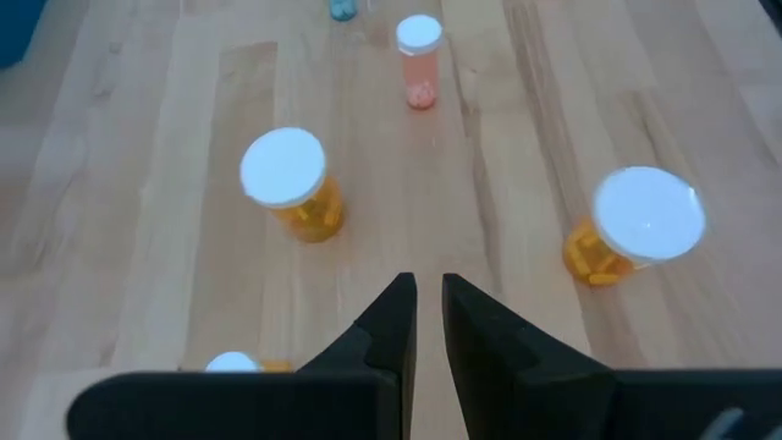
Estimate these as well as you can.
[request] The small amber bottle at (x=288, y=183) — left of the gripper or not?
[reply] Yes
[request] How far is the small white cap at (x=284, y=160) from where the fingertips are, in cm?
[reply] 12.6
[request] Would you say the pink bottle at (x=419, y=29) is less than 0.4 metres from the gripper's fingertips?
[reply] Yes
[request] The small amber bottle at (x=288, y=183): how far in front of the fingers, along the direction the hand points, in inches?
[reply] 3.8
